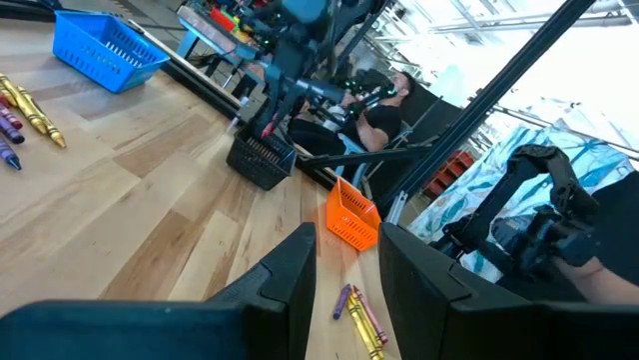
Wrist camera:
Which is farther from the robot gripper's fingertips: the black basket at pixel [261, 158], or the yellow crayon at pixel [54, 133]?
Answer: The black basket
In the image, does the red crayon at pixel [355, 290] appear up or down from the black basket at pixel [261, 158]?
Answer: Down
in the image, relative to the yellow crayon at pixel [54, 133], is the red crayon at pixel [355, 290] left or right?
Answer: Right
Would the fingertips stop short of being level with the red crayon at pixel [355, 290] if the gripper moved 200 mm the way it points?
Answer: Yes
